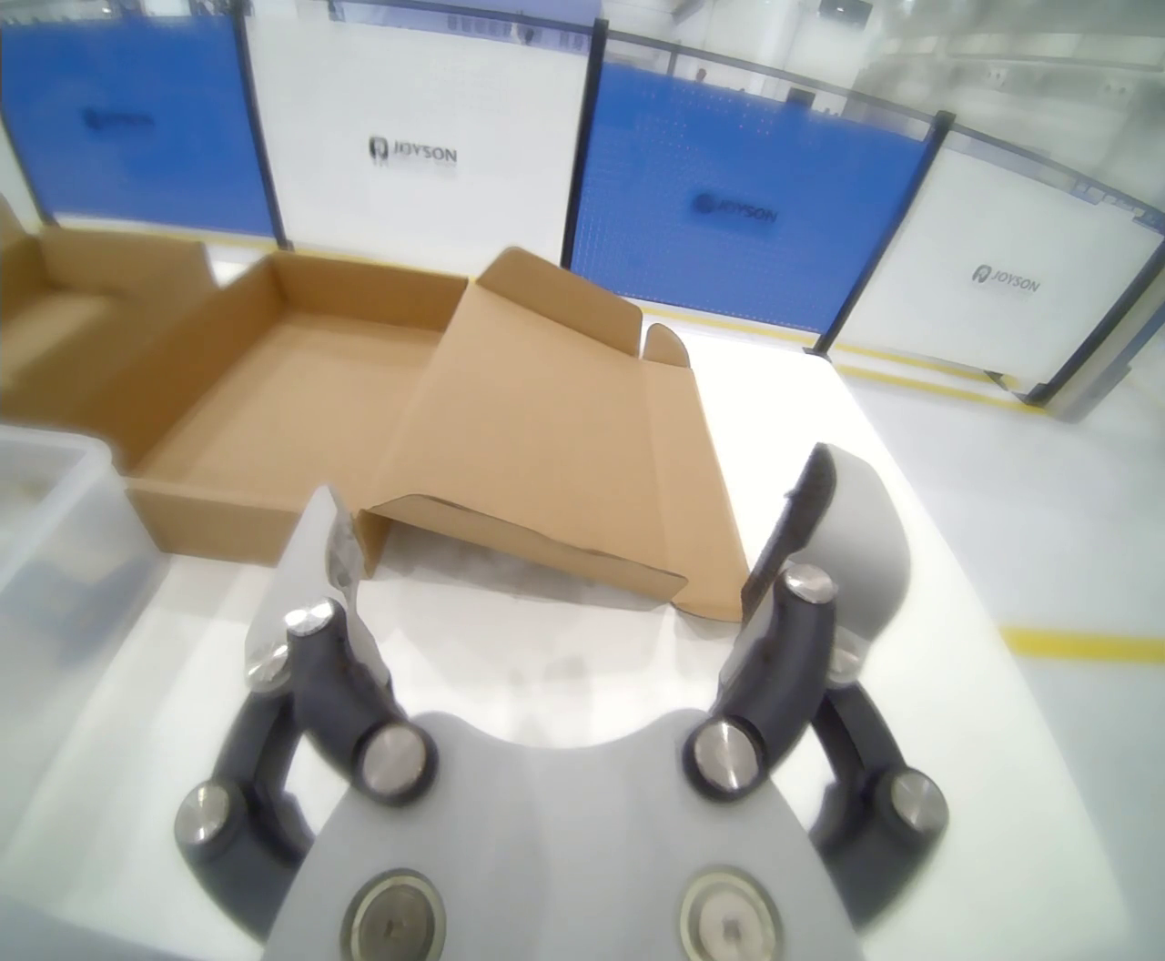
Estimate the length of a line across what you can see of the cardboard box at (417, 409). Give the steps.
Real size ≈ 48.4 cm
Endpoints: (122, 373), (711, 445)
Size in the image = √((711 − 122)² + (445 − 373)²) = 593 px
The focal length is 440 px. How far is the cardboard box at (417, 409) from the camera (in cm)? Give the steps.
Distance = focal length × real size / size in the image = 440 × 48.4 / 593 = 35.9 cm
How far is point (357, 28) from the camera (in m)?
1.643
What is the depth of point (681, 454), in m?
0.406
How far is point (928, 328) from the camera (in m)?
2.398
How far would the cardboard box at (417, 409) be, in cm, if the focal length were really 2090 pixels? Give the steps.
Distance = focal length × real size / size in the image = 2090 × 48.4 / 593 = 170.6 cm
